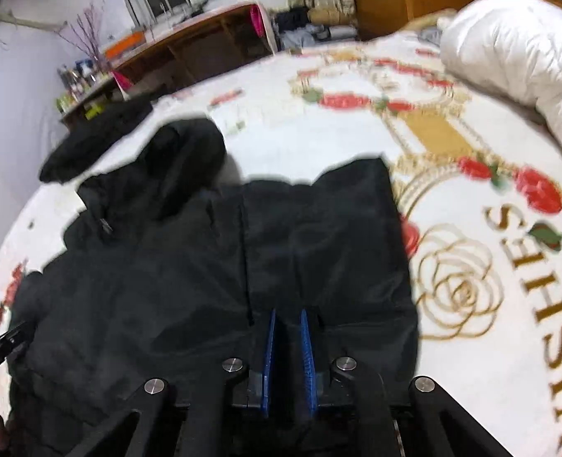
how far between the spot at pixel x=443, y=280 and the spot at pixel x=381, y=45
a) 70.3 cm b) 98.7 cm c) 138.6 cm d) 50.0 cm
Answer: b
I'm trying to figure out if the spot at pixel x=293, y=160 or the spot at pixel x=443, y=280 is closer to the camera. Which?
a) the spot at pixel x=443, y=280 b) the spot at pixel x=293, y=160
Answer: a
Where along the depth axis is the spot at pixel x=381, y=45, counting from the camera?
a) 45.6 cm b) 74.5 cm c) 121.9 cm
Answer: b
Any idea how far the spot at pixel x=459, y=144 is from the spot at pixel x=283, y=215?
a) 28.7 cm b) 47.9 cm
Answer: a
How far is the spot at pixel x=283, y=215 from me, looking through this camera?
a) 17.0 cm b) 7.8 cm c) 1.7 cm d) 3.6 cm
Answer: a
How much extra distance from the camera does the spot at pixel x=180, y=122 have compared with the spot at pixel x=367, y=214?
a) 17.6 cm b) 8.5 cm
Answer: b
